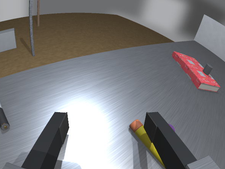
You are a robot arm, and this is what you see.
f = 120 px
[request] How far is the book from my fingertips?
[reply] Roughly 365 mm.
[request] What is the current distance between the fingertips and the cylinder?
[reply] The gap is 432 mm.
